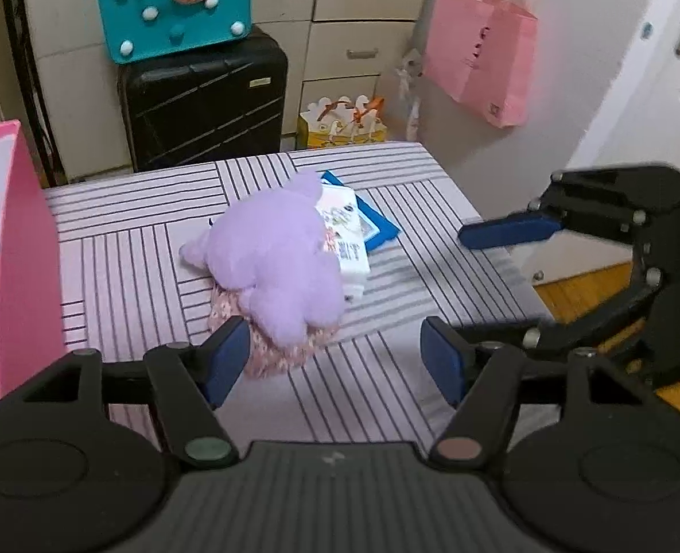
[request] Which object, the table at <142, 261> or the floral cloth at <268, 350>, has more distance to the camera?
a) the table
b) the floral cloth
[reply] a
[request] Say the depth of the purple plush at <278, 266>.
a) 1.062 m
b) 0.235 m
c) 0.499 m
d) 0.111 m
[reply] b
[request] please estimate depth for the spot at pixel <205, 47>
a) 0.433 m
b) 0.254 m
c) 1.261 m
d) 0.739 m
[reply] d
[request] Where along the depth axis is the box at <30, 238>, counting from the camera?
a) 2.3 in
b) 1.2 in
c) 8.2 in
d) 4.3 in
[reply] c
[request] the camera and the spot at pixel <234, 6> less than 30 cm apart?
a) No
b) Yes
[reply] a
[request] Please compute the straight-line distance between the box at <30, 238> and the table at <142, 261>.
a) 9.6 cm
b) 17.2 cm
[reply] a
